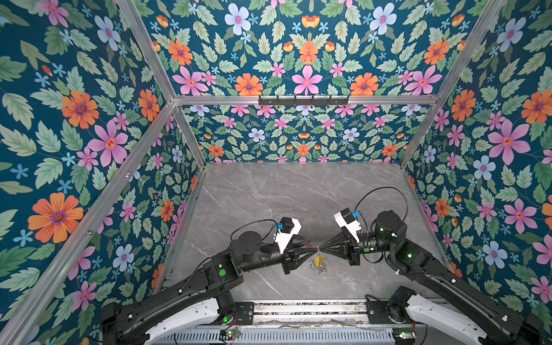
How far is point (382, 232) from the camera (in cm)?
53.6
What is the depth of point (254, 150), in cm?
120.5
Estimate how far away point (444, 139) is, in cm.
94.0
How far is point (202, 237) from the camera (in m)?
0.952
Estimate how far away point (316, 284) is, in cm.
82.2
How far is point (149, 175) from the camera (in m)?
0.839
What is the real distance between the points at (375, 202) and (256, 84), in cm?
79.4
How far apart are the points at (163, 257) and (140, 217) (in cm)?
23.7
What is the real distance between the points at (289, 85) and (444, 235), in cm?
96.5
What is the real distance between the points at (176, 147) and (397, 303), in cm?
111.2
